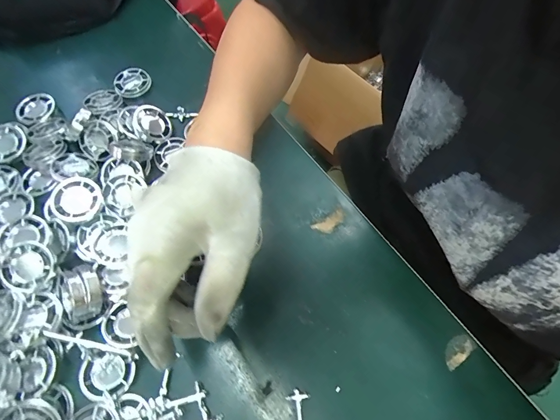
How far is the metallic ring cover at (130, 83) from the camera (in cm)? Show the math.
Endpoints: (113, 83), (152, 83)
Actual span ~ 4.5 cm
Apparent span = 152 - 113 = 39 px
Focal length ~ 330 px
Distance = focal length * actual span / apparent span = 330 * 4.5 / 39 = 38.1 cm
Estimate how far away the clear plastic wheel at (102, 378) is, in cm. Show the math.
Endpoints: (76, 373), (135, 373)
Actual span ~ 4.3 cm
Apparent span = 135 - 76 = 59 px
Distance = focal length * actual span / apparent span = 330 * 4.3 / 59 = 24.1 cm
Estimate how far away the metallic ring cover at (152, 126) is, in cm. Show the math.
Endpoints: (132, 124), (171, 125)
Actual span ~ 4.1 cm
Apparent span = sqrt((171 - 132)**2 + (125 - 124)**2) = 39 px
Distance = focal length * actual span / apparent span = 330 * 4.1 / 39 = 34.7 cm
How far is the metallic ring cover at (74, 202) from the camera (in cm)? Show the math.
Endpoints: (46, 202), (104, 202)
Actual span ~ 4.9 cm
Apparent span = 104 - 46 = 58 px
Distance = focal length * actual span / apparent span = 330 * 4.9 / 58 = 27.9 cm
